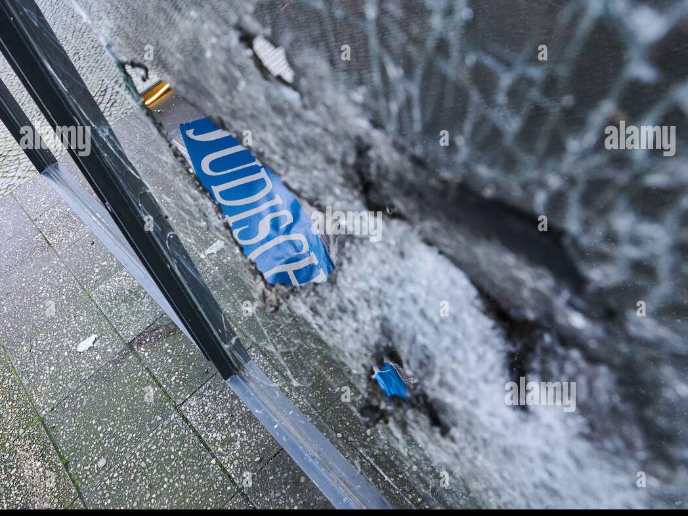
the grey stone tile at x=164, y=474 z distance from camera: 1.87 meters
